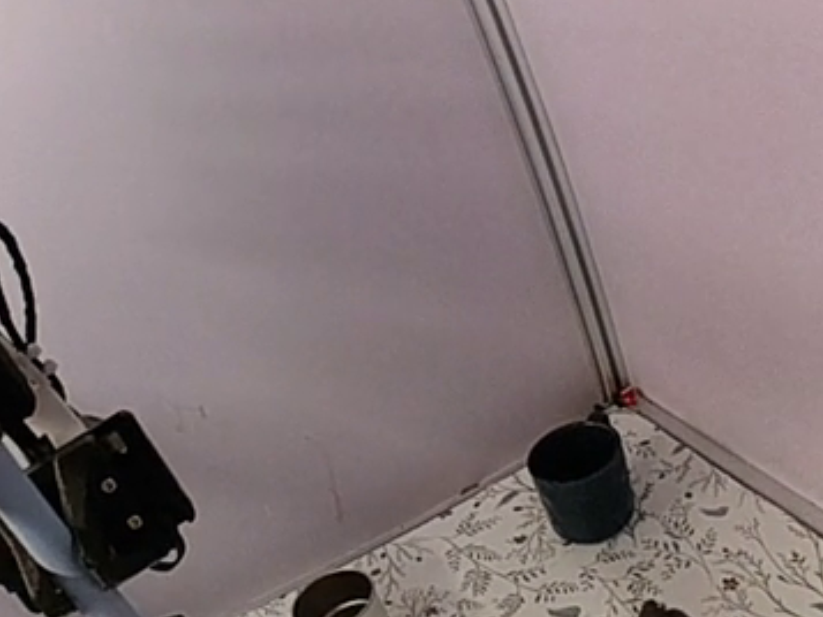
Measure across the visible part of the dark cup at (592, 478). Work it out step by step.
Real size ≈ 8.0 cm
Edge pixels: (542, 499), (626, 465)
Apparent size = √((626 − 542)² + (499 − 465)²) = 91 px
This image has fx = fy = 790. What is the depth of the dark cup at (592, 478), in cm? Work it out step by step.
Distance = focal length × real size / apparent size = 790 × 8.0 / 91 = 69.5 cm
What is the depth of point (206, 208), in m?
0.752
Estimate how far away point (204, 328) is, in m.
0.777
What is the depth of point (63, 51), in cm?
68.3
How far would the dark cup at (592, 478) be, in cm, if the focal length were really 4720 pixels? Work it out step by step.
Distance = focal length × real size / apparent size = 4720 × 8.0 / 91 = 414.9 cm
